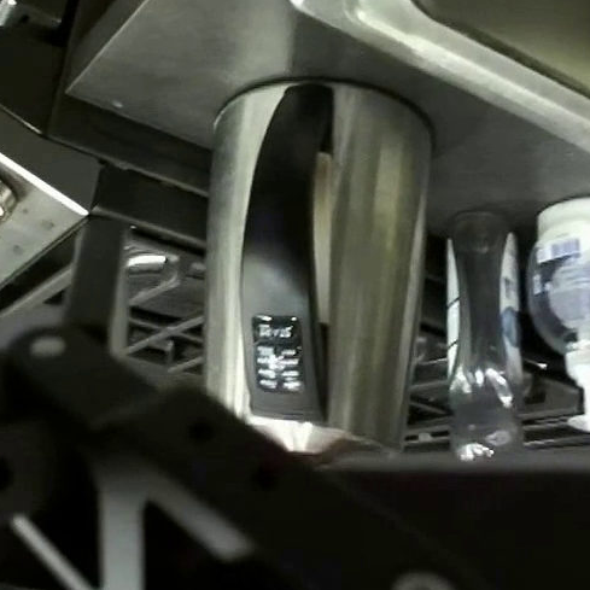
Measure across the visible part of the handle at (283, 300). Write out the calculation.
Actual size ≈ 20.1 cm
Edge pixels: (281, 416), (288, 87)
Apparent size = sqrt((288 - 281)^2 + (416 - 87)^2) = 329 px
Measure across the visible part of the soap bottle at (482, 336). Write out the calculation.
Actual size ≈ 5.1 cm
Edge pixels: (450, 337), (518, 335)
Apparent size = sqrt((518 - 450)^2 + (337 - 335)^2) = 68 px
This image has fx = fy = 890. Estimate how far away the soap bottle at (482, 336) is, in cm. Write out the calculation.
Distance = focal length * actual size / apparent size = 890 * 5.1 / 68 = 66.8 cm
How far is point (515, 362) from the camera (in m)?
0.657
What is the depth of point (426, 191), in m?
0.584
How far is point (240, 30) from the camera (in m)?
0.540
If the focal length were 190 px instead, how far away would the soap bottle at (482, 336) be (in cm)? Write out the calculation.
Distance = focal length * actual size / apparent size = 190 * 5.1 / 68 = 14.2 cm
